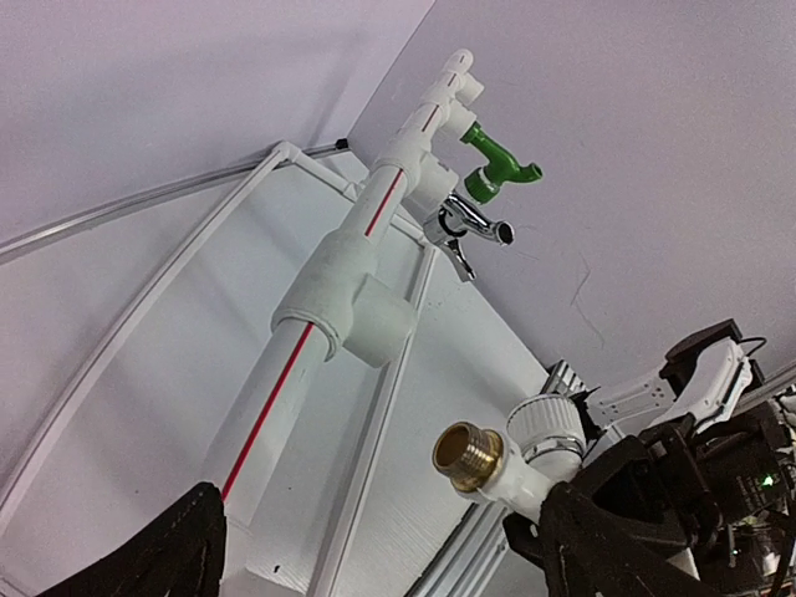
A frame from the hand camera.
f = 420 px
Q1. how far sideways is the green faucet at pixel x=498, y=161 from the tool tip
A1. Right: 4.7 in

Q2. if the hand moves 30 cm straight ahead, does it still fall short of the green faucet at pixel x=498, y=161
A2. Yes

